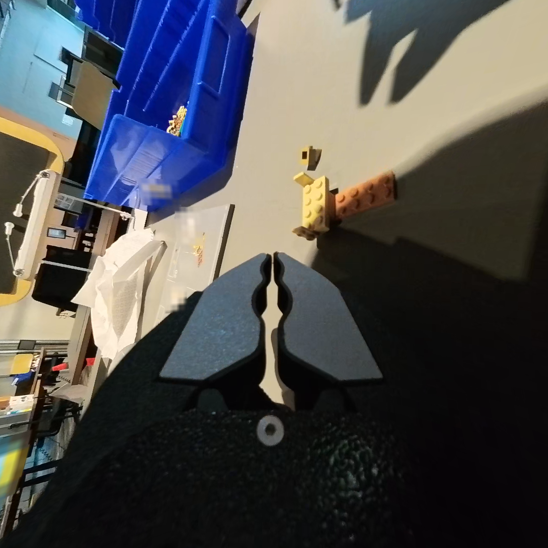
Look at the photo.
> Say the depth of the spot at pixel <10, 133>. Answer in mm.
417 millimeters.
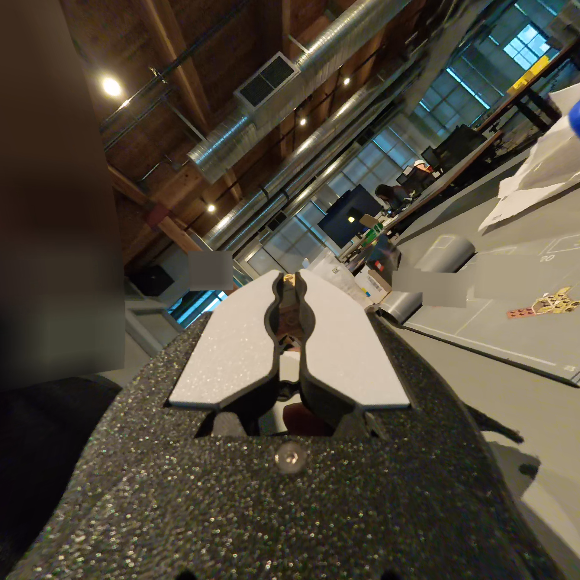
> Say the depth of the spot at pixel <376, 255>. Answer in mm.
518 millimeters.
